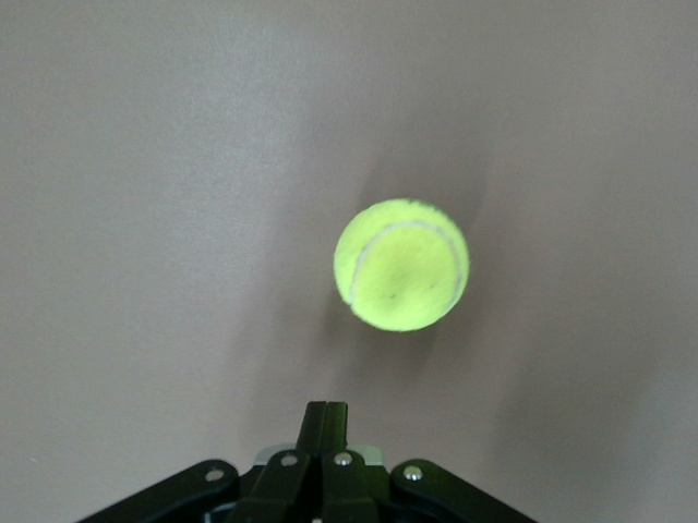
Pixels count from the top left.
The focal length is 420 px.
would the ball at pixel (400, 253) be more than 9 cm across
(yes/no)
no
